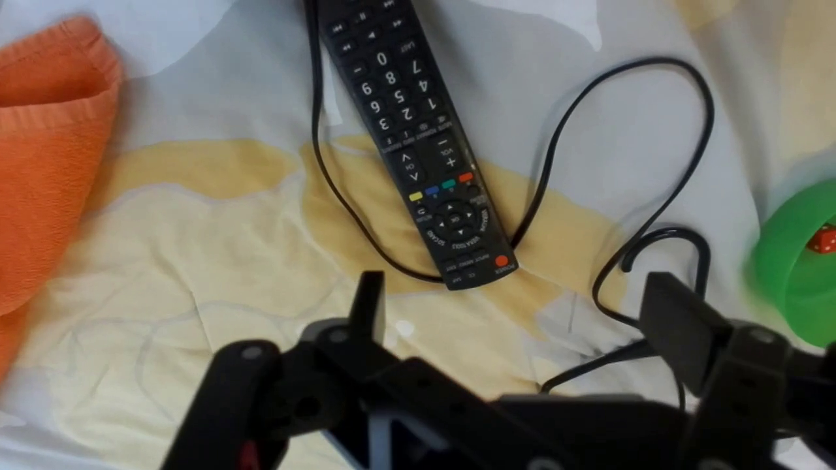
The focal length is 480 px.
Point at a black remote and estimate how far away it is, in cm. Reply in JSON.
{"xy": [421, 143], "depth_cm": 27.2}
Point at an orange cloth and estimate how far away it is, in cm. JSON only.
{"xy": [53, 170], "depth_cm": 25.4}
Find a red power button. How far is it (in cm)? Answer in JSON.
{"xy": [500, 260], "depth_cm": 30.6}
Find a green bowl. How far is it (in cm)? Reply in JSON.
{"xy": [774, 254], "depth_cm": 30.7}
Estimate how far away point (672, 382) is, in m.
0.382
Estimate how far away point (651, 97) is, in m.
0.276
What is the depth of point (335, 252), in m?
0.316
